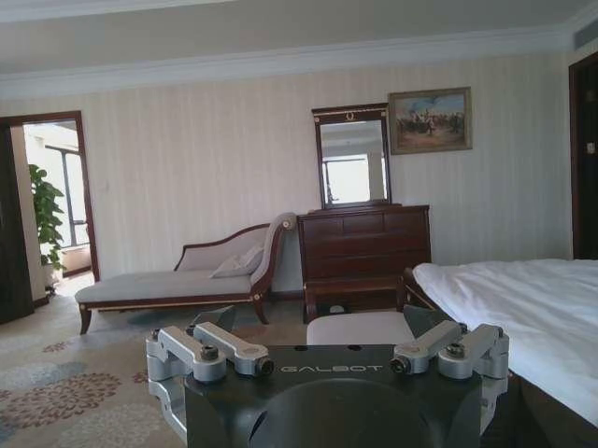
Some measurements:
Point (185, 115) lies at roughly three hundred fifty-six centimetres from the camera.
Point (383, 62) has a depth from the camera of three hundred fifty-three centimetres.
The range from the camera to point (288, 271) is three hundred sixty centimetres.
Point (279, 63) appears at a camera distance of three hundred fifty centimetres.
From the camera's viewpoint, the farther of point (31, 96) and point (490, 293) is point (31, 96).
